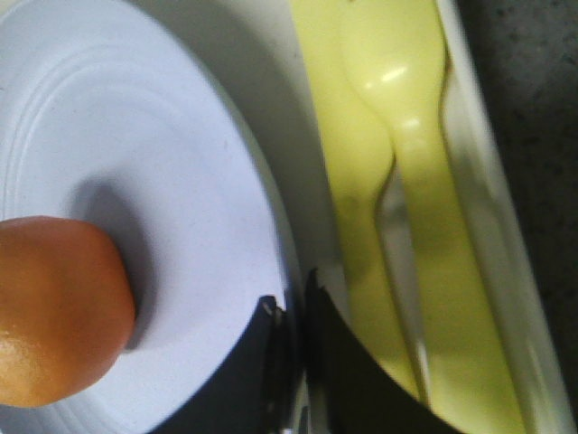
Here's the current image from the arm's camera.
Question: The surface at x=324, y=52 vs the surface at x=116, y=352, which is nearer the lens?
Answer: the surface at x=324, y=52

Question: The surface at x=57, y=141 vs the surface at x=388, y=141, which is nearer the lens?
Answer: the surface at x=388, y=141

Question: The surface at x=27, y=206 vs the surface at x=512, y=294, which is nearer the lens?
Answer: the surface at x=512, y=294

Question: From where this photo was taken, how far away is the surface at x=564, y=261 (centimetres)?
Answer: 10 cm

